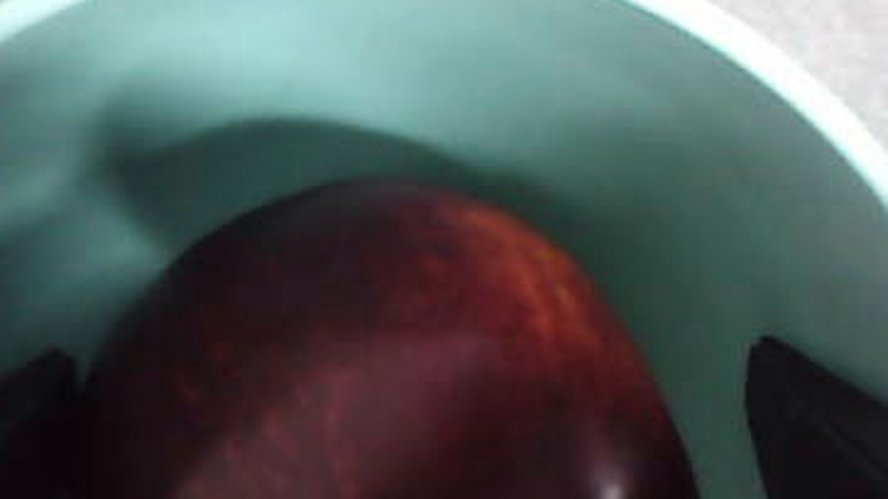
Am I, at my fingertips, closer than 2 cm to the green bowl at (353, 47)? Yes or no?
No

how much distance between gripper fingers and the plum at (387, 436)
29 mm

